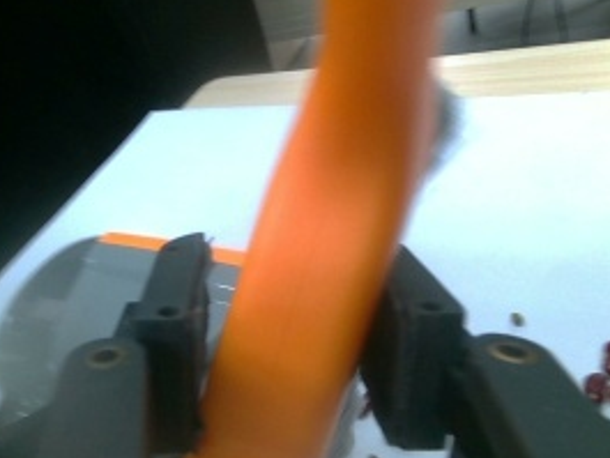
Distance from camera to the point at (x=263, y=136): does it exceed 30 in? No.
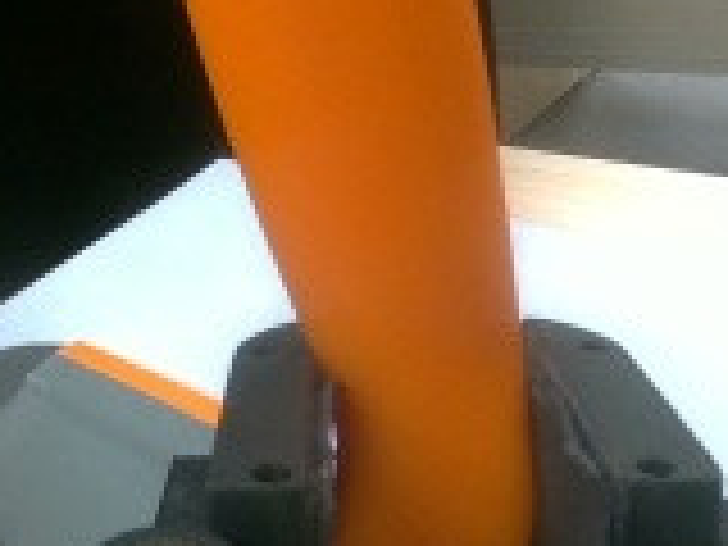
Distance from camera to the point at (x=411, y=489): does it exceed 3 in? Yes.
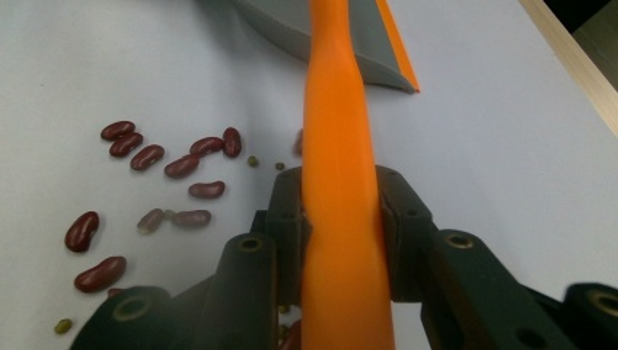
Distance from camera to the point at (x=553, y=99): does it exceed 20 in? No.
